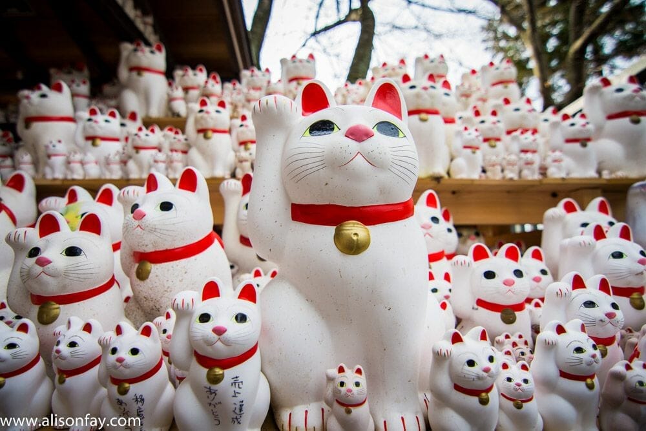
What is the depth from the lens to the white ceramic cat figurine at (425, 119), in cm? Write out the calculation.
Edge pixels: (418, 79), (438, 177)
Physical size across the view ≈ 14.2 cm
Apparent size = √((438 − 418)² + (177 − 79)²) = 100 px
Focal length ≈ 450 px
Distance = focal length × physical size / apparent size = 450 × 14.2 / 100 = 63.9 cm
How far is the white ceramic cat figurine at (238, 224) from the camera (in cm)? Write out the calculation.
Edge pixels: (227, 178), (250, 271)
Physical size across the view ≈ 12.4 cm
Apparent size = √((250 − 227)² + (271 − 178)²) = 96 px
Distance = focal length × physical size / apparent size = 450 × 12.4 / 96 = 58.1 cm
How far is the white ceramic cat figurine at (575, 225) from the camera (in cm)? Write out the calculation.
Edge pixels: (545, 263), (609, 203)
Physical size across the view ≈ 11.9 cm
Apparent size = √((609 − 545)² + (263 − 203)²) = 88 px
Distance = focal length × physical size / apparent size = 450 × 11.9 / 88 = 60.9 cm
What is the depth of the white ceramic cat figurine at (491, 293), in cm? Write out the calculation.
Edge pixels: (491, 252), (491, 340)
Physical size across the view ≈ 9.4 cm
Apparent size = 340 − 252 = 88 px
Distance = focal length × physical size / apparent size = 450 × 9.4 / 88 = 48.1 cm
